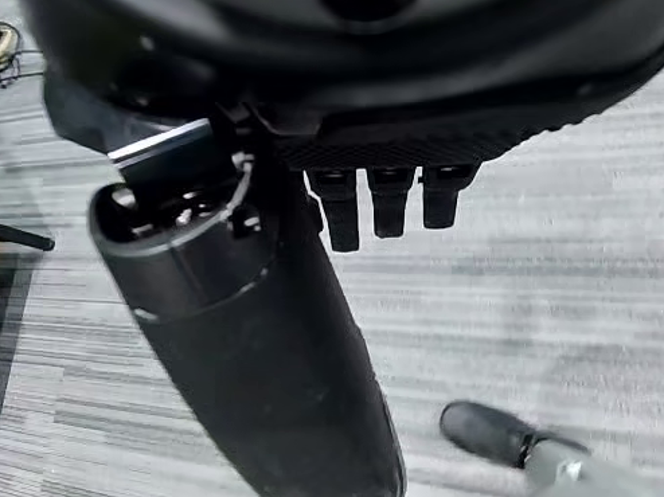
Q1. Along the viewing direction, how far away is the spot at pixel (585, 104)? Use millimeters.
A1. around 55 millimeters

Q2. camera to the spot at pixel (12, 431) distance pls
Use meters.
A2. around 0.845 meters

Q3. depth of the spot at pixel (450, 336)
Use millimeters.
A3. around 623 millimeters

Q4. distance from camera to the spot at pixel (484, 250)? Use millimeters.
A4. around 643 millimeters

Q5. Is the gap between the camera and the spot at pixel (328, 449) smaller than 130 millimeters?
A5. yes

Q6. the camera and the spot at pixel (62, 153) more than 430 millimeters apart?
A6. yes

